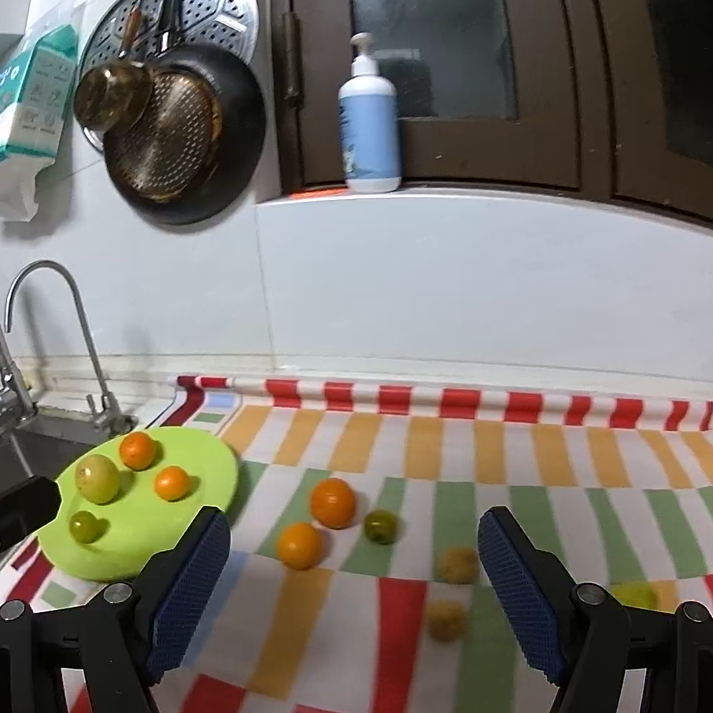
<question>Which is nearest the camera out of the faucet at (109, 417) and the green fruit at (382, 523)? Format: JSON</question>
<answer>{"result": "green fruit"}</answer>
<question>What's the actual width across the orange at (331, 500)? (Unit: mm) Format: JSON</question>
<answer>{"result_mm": 37}</answer>
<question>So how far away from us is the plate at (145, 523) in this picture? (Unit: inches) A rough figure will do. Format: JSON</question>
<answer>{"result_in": 13}</answer>
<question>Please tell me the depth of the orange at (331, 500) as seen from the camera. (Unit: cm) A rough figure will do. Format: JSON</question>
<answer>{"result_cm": 31}</answer>
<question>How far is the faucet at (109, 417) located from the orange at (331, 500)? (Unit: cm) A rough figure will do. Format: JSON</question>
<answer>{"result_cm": 36}</answer>
